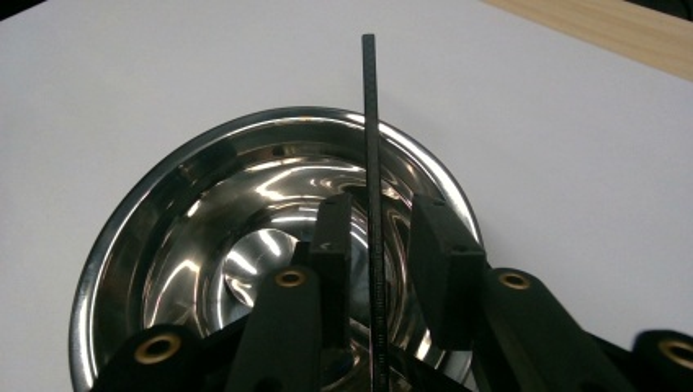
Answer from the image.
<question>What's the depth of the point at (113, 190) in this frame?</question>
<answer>20.8 cm</answer>
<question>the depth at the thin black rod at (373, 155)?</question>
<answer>11.2 cm</answer>
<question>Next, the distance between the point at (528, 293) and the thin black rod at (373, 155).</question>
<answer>6.1 cm</answer>
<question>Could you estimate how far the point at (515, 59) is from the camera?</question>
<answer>23.1 cm</answer>
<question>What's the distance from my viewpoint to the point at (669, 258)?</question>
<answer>15.6 cm</answer>
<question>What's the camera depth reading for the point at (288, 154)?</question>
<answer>16.2 cm</answer>
